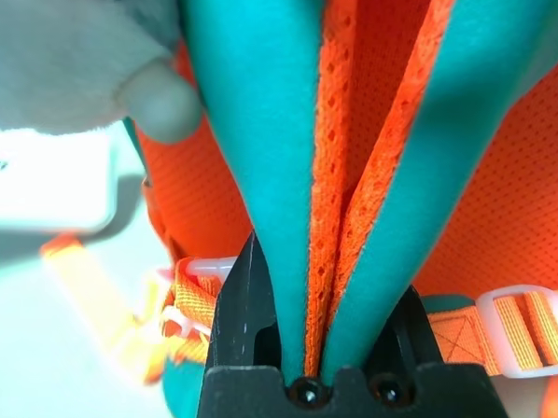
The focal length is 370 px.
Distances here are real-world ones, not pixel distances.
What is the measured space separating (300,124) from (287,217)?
0.057ft

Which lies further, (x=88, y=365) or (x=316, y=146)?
(x=88, y=365)

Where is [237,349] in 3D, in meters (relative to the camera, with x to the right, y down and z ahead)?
(-0.009, 0.029, 0.075)

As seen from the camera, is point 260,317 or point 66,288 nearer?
point 260,317

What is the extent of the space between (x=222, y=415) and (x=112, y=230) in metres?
0.302

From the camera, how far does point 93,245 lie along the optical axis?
1.025ft

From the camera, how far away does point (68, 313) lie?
262mm

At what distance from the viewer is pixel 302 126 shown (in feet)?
0.206

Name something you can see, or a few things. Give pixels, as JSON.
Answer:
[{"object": "teal shoulder straps", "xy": [258, 126]}]

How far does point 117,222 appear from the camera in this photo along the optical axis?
0.333m

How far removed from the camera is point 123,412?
0.206 m

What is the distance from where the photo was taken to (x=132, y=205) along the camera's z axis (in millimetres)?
349

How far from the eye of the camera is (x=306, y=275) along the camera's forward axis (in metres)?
0.071

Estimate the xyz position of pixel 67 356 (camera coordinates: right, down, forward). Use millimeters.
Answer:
(-137, 96, 236)

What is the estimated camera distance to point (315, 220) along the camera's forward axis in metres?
0.068

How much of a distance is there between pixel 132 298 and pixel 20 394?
3.27 inches

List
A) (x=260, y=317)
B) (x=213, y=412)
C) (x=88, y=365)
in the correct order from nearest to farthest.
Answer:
1. (x=213, y=412)
2. (x=260, y=317)
3. (x=88, y=365)

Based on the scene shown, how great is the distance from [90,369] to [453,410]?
235mm
